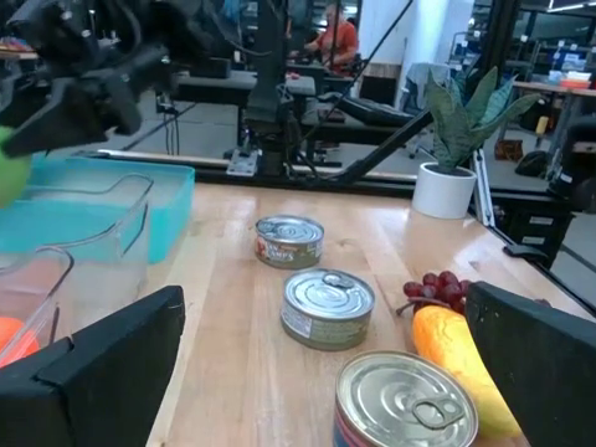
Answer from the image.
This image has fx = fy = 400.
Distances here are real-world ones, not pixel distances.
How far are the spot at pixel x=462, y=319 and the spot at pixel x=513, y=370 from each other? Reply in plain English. Straight-line distance, the spot at pixel x=462, y=319 to the spot at pixel x=513, y=370: 0.274 metres.
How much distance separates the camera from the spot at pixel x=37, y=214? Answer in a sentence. The depth of the spot at pixel x=37, y=214 is 0.424 metres.
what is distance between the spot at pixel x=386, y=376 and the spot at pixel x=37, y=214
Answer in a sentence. The straight-line distance between the spot at pixel x=386, y=376 and the spot at pixel x=37, y=214 is 0.390 metres.
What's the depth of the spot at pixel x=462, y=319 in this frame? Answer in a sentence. From the viewpoint of this photo, the spot at pixel x=462, y=319 is 0.341 metres away.
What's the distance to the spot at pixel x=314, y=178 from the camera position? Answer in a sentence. The distance between the lens and the spot at pixel x=314, y=178 is 0.777 metres.
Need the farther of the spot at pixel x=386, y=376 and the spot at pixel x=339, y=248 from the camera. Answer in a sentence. Between the spot at pixel x=386, y=376 and the spot at pixel x=339, y=248, the one lying at greater depth is the spot at pixel x=339, y=248.
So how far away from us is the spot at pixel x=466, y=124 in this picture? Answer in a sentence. The spot at pixel x=466, y=124 is at a depth of 0.669 metres.
